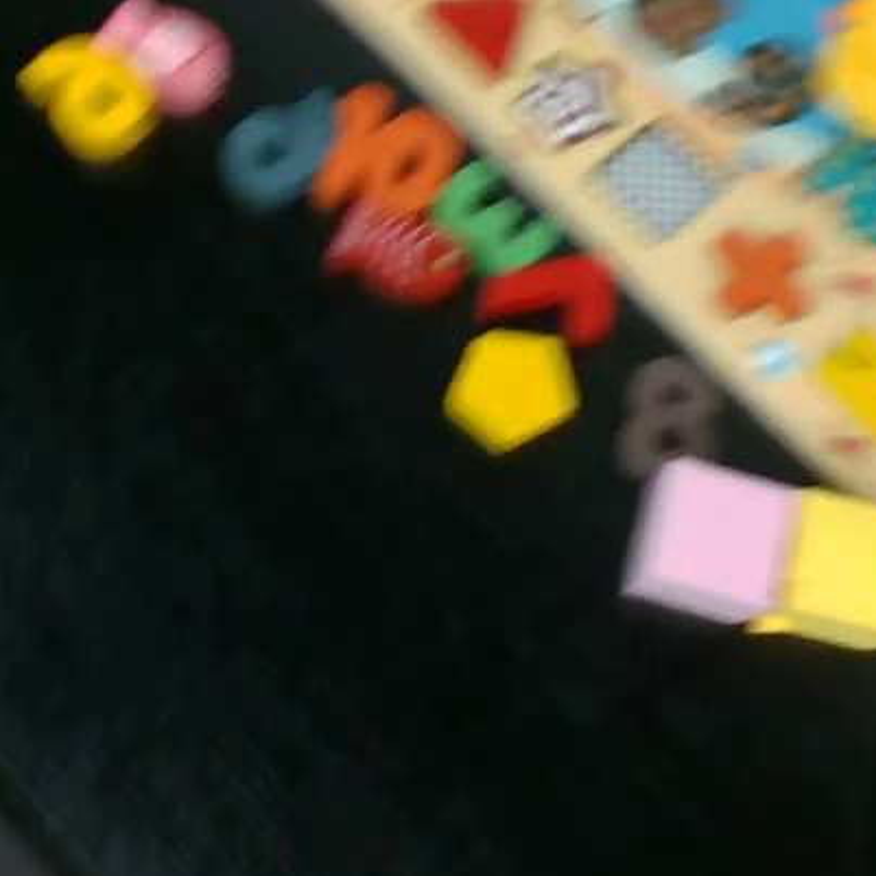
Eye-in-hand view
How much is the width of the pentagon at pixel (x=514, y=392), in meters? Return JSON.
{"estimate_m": 0.043}
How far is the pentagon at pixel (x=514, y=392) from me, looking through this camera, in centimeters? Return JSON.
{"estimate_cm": 39.9}
